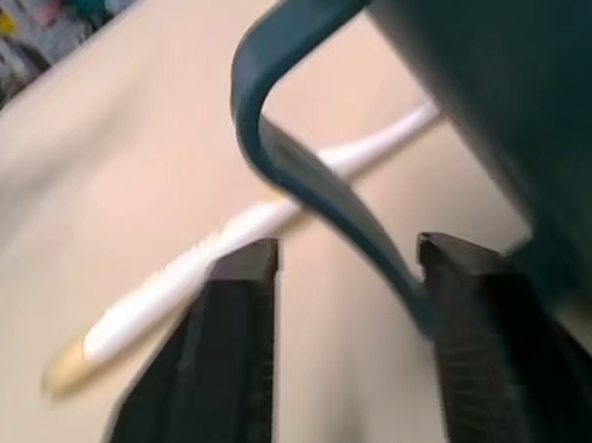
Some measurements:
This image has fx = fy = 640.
Is the spot at pixel (562, 223) more remote from the camera than the spot at pixel (21, 276)? Return a boolean.
=> False
distance from the spot at pixel (300, 47) to the spot at pixel (562, 223) (millimeters)?
=> About 47 mm
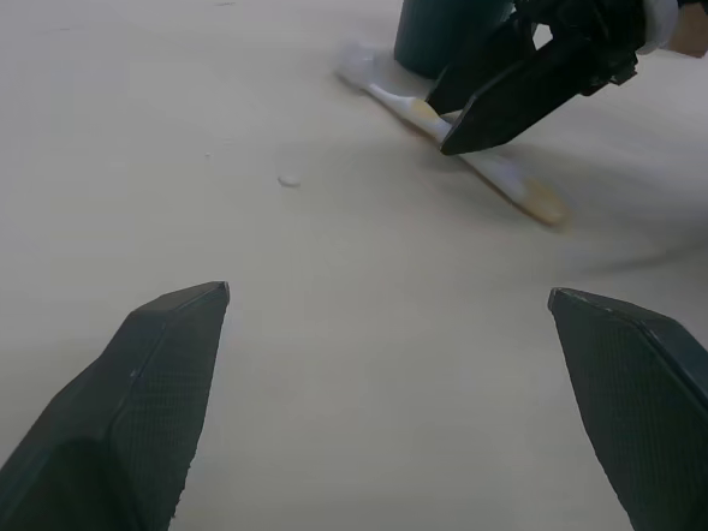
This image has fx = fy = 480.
Is the spot at pixel (130, 496) more remote from the camera than the spot at pixel (470, 120)? Return a boolean.
=> False
distance from the spot at pixel (408, 151) to the spot at pixel (159, 339) (millimeters)?
=> About 198 mm
